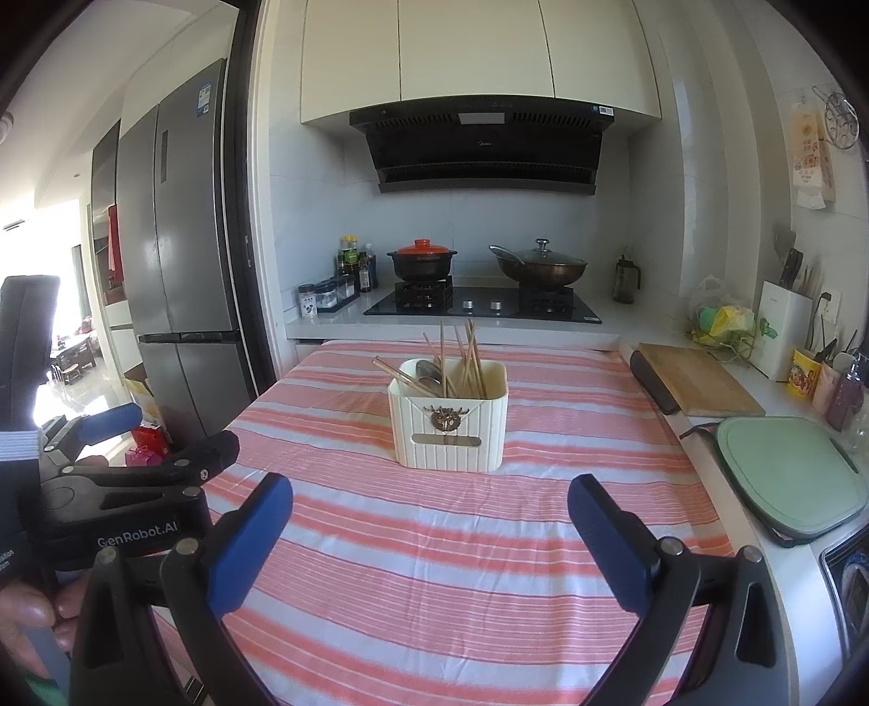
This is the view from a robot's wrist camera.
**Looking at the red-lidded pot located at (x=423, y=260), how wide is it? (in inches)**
Roughly 8.1 inches

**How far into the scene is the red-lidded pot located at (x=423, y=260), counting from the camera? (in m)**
Roughly 1.093 metres

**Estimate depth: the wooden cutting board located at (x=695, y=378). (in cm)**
Roughly 53.2 centimetres

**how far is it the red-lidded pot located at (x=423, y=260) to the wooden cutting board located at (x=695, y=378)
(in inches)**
Roughly 35.2 inches

